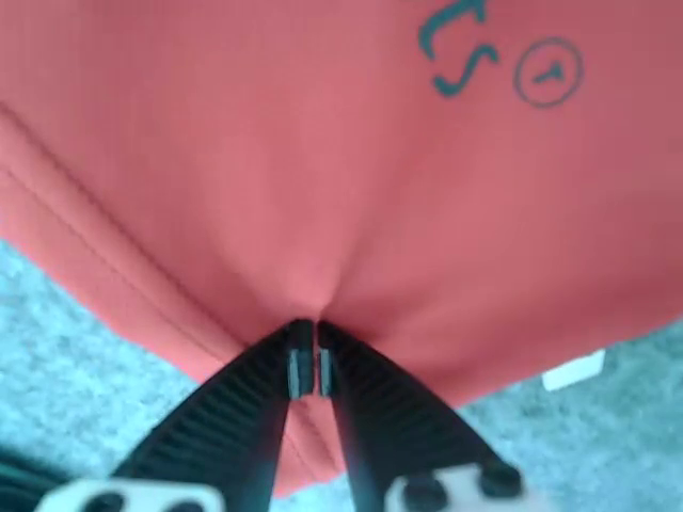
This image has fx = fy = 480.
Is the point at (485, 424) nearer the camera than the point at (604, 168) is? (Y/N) N
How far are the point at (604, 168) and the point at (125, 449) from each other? That's roughly 5.4 in.
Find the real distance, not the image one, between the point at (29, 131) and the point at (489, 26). roughly 3.3 in
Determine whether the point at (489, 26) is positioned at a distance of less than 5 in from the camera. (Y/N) Y
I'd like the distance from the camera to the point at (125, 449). 5.1 in or so.
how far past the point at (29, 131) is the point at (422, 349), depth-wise 1.6 in more distance.
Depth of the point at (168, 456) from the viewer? Somewhere near 3.3 in.
